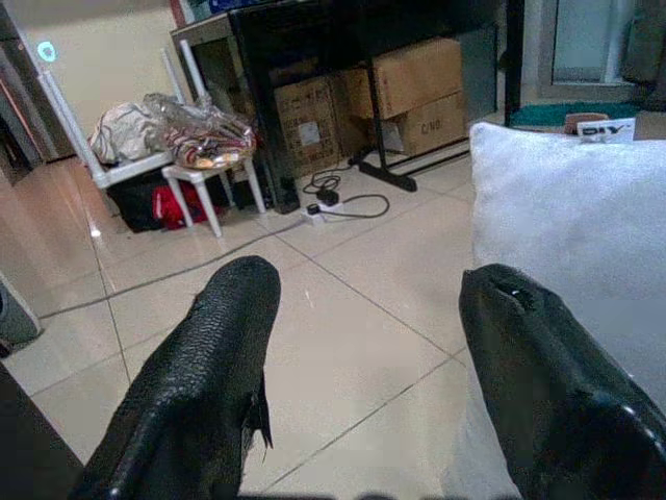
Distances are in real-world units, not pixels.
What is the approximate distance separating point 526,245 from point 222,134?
125.6 cm

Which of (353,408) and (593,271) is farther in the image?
(353,408)

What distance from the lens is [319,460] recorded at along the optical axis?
705 mm

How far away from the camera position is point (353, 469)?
68.2cm

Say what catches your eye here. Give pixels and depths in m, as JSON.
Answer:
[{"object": "pillow", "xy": [567, 230], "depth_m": 0.250}]

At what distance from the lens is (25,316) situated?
43.42 inches

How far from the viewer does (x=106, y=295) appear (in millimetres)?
1273

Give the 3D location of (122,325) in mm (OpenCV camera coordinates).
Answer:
(-569, 206, 1127)

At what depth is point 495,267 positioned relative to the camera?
97 mm

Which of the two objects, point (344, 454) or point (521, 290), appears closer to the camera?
point (521, 290)

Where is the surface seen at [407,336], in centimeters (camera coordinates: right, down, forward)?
(14.8, 18.8, 90.1)

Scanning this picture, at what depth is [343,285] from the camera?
3.588 feet

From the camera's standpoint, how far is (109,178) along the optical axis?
59.07 inches

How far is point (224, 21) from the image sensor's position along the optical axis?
4.216ft

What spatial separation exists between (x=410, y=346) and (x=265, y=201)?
91.0cm

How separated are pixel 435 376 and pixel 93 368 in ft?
2.584

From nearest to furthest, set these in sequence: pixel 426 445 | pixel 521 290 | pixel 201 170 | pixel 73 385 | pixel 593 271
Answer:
pixel 521 290 < pixel 593 271 < pixel 426 445 < pixel 73 385 < pixel 201 170

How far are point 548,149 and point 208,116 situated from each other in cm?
121.6
